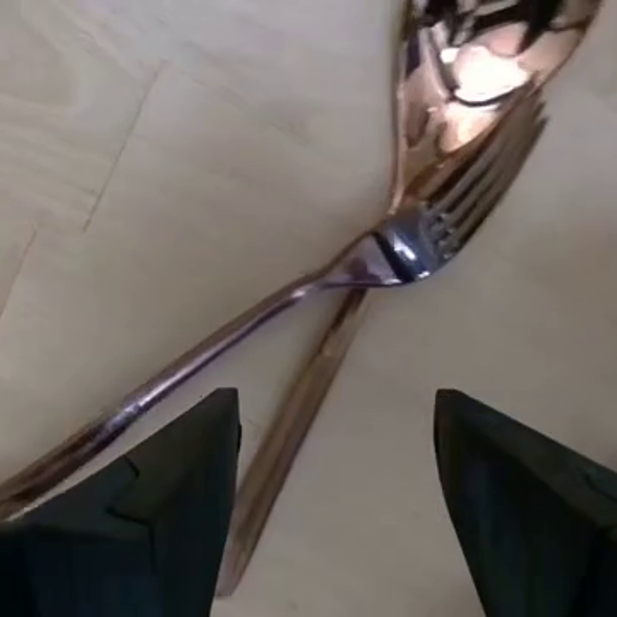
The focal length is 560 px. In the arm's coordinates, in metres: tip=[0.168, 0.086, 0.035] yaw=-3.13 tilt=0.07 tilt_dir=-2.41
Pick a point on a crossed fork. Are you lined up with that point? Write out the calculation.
Crossed fork: pixel (379, 259)
Where the gripper would land: (315, 328)
Offset right in the image ≈ 0.016 m
Offset up in the image ≈ 0.020 m
Image right, in the arm's axes = (cos(yaw), sin(yaw)) = (cos(-3.13), sin(-3.13)) = (-1.000, -0.012)
Image up, in the arm's axes = (-sin(yaw), cos(yaw)) = (0.012, -1.000)
Move = offset right × image right + offset up × image up = 0.016 × (-1.000, -0.012) + 0.020 × (0.012, -1.000) = (-0.016, -0.020) m
Goal = tip + move = (0.168, 0.086) + (-0.016, -0.020) = (0.152, 0.066) m
Length of the move = √((-0.016)² + (-0.020)²) = 0.026 m
Lined up (within 0.02 m)? 0.026 ≥ 0.02, so no
